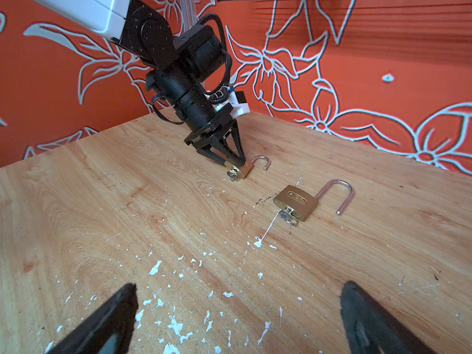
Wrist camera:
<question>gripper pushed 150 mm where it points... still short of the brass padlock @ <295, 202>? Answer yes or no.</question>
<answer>yes</answer>
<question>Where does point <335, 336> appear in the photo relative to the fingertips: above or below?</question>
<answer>below</answer>
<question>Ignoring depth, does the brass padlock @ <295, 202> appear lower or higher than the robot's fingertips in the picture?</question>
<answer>higher</answer>
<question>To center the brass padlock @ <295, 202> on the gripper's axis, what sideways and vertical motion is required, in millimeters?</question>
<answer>94 mm right, 106 mm down</answer>
